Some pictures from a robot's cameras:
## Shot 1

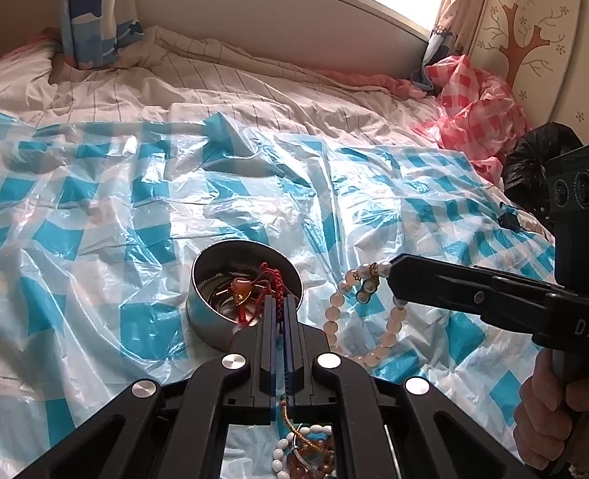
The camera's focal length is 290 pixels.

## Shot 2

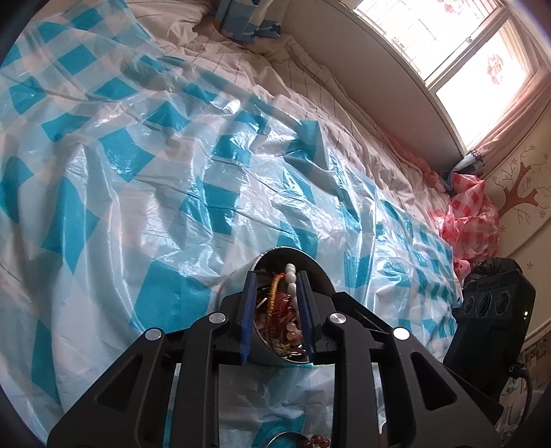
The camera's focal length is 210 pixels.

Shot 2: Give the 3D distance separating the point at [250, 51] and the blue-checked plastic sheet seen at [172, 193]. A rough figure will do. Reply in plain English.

The 3D distance between the point at [250, 51] and the blue-checked plastic sheet seen at [172, 193] comes to 737 millimeters.

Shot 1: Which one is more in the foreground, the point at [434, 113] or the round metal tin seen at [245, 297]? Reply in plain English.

Of the round metal tin seen at [245, 297] and the point at [434, 113], the one nearer the lens is the round metal tin seen at [245, 297].

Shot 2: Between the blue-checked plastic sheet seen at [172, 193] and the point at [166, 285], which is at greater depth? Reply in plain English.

Of the blue-checked plastic sheet seen at [172, 193] and the point at [166, 285], the more distant from the viewpoint is the blue-checked plastic sheet seen at [172, 193].

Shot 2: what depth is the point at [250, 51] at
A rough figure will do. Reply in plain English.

The estimated depth of the point at [250, 51] from the camera is 592 millimeters.

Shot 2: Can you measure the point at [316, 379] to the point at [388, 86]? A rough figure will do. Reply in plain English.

The distance from the point at [316, 379] to the point at [388, 86] is 1101 millimeters.

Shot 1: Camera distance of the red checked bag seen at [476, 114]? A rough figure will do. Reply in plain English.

The z-distance from the camera to the red checked bag seen at [476, 114] is 899 millimeters.

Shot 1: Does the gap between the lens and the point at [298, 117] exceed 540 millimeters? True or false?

True.

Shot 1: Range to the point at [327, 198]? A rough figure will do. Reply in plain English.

Along the camera's viewing axis, the point at [327, 198] is 428 millimeters out.

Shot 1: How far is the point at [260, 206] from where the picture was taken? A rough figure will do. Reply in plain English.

The camera depth at the point at [260, 206] is 385 millimeters.

